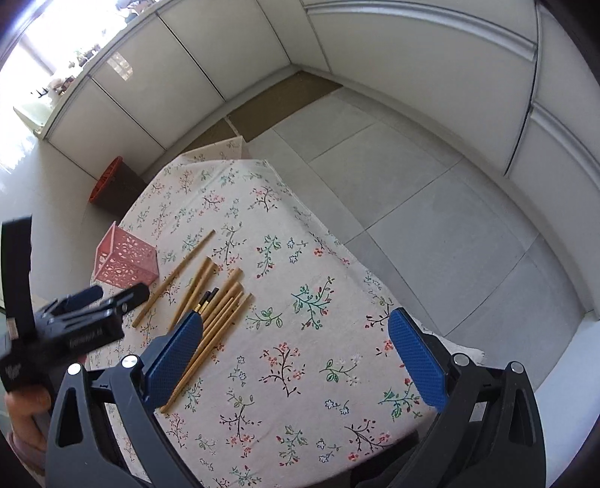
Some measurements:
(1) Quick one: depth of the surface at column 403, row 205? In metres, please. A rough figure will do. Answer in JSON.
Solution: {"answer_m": 0.50}
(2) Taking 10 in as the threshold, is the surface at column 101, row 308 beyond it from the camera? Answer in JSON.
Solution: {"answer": false}
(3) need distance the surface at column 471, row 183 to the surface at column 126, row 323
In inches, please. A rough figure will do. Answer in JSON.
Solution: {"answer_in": 33}
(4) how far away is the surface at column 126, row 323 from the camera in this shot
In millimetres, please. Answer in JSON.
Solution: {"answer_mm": 333}
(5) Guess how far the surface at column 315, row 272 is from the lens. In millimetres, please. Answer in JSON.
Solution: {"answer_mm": 235}
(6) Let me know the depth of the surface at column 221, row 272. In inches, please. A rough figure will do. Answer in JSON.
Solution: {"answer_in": 11}
